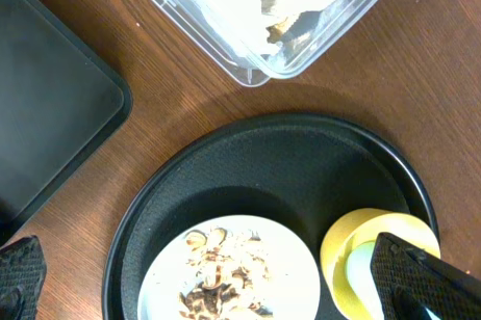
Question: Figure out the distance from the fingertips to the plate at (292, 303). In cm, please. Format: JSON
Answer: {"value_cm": 32.1}

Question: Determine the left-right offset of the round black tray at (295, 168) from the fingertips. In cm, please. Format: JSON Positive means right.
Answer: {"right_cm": 8.6}

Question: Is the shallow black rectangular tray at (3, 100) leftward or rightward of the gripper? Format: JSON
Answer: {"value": "left"}

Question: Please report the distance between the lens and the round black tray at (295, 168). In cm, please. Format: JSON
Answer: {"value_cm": 34.8}

